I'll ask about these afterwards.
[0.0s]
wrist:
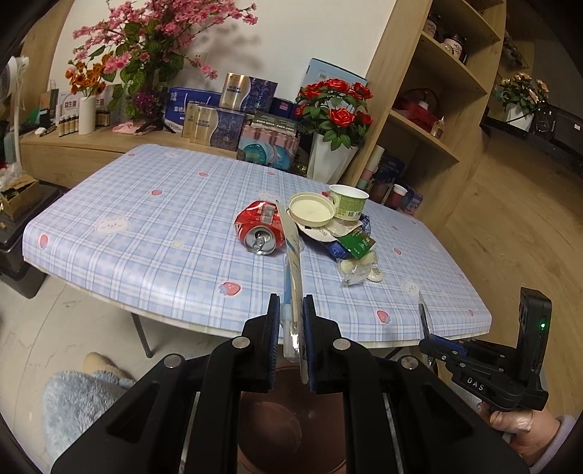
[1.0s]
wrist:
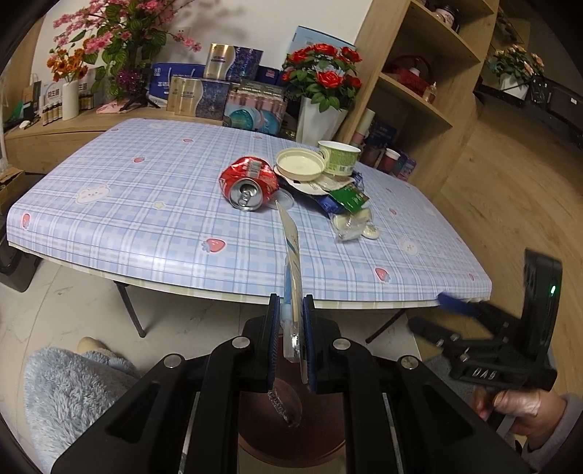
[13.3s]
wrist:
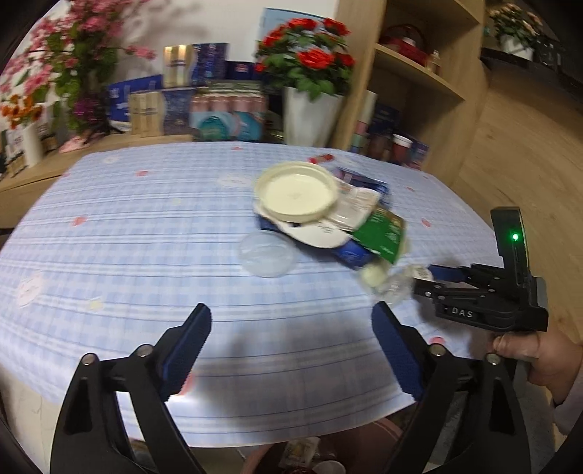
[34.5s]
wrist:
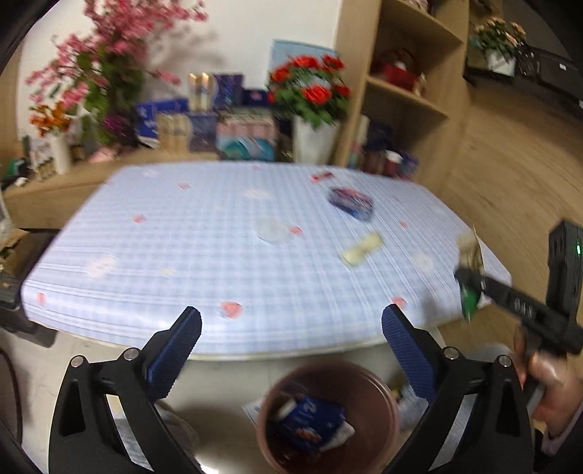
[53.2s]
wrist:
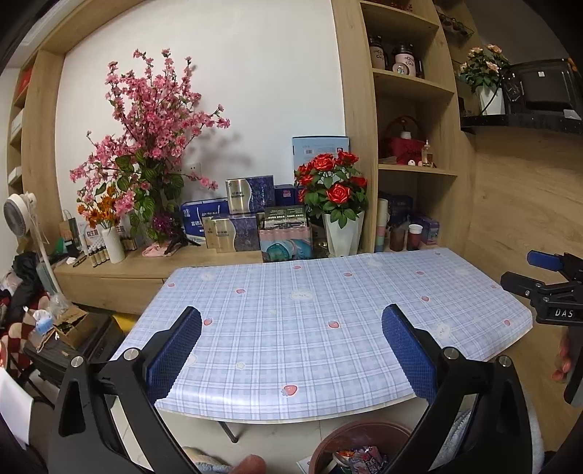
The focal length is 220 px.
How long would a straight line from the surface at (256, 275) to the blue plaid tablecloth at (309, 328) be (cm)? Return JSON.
{"result_cm": 31.5}
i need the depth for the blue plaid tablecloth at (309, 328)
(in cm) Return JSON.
{"result_cm": 51.2}
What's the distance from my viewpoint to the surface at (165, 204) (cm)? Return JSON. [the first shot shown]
{"result_cm": 39.7}
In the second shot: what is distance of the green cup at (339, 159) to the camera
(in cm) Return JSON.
{"result_cm": 39.7}
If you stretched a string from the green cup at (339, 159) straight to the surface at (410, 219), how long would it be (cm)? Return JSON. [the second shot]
{"result_cm": 30.6}
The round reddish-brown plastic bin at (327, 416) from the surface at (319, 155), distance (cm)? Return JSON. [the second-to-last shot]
{"result_cm": 80.1}
